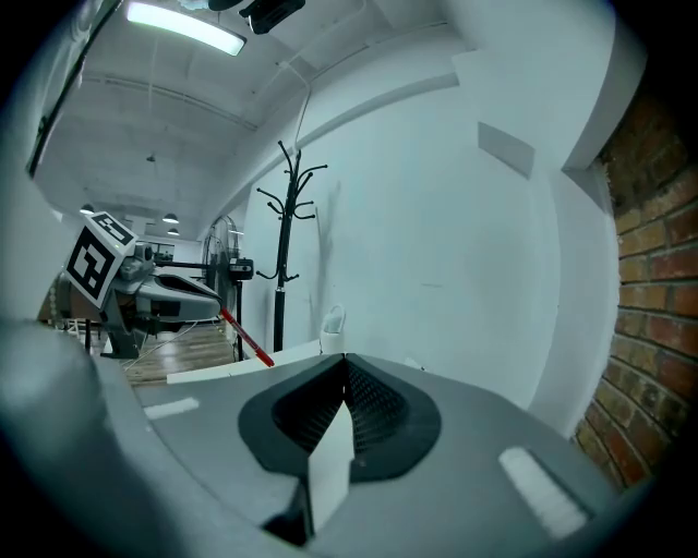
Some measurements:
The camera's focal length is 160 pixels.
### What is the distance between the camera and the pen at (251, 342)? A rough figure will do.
~22 centimeters.

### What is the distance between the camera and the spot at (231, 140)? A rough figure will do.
~253 centimeters.

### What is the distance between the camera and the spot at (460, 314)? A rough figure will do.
~48 centimeters.

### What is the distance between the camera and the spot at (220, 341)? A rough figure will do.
~192 centimeters.

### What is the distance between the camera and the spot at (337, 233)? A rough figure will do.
~84 centimeters.

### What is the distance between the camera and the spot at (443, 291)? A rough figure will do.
~52 centimeters.

